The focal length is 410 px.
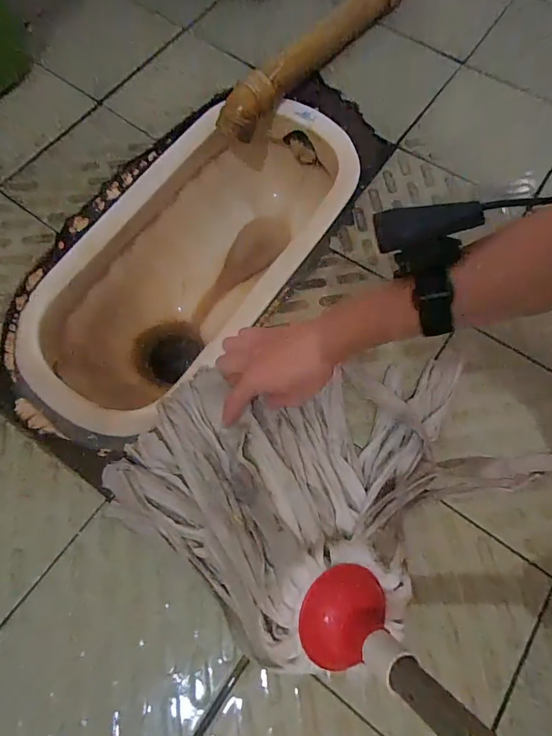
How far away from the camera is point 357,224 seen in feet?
1.708

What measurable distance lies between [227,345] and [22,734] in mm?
382

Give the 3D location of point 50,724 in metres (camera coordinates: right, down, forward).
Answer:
(-0.196, 0.309, 0.365)

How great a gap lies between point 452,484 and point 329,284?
263 millimetres

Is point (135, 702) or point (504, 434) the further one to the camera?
point (504, 434)

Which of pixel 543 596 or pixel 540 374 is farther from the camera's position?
pixel 540 374

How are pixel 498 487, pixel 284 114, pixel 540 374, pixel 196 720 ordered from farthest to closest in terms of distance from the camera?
pixel 284 114 → pixel 540 374 → pixel 498 487 → pixel 196 720

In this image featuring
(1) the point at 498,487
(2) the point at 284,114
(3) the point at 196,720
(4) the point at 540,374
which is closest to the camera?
(3) the point at 196,720

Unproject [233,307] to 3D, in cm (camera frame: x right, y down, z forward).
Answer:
(-6.9, -9.8, 65.8)

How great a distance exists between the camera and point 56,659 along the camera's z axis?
378 millimetres

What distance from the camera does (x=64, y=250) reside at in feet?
1.744

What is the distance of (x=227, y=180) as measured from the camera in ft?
2.173

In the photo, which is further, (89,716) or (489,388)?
(489,388)

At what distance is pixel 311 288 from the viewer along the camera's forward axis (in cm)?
50.2

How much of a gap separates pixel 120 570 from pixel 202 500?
0.102 meters

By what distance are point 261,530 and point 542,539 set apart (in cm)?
27.6

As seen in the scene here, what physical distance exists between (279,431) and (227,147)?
0.455 m

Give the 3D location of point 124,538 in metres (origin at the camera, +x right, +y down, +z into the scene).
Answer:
(-0.147, 0.165, 0.402)

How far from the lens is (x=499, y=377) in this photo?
17.92 inches

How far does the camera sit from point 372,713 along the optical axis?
0.358m

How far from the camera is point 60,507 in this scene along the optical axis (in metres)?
0.421

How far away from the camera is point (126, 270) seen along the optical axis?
0.617m

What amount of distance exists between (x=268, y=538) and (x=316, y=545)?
44 millimetres
